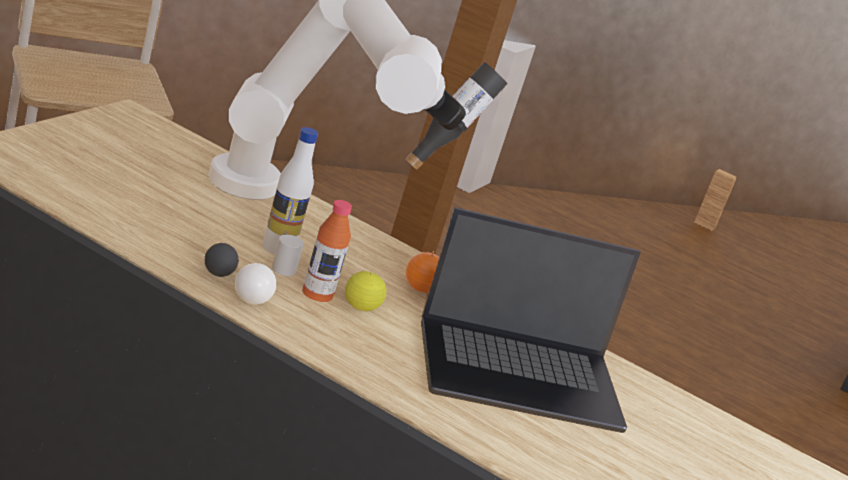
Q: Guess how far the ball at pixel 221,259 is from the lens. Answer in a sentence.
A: Seen from the camera, the ball at pixel 221,259 lies at a depth of 2.16m.
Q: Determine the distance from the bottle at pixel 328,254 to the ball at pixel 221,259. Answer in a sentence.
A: From the bottle at pixel 328,254 to the ball at pixel 221,259 it is 0.18m.
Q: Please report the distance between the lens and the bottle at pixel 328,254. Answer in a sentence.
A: The range from the camera to the bottle at pixel 328,254 is 2.18m.
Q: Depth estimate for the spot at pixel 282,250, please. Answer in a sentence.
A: From the lens, the spot at pixel 282,250 is about 2.24m away.
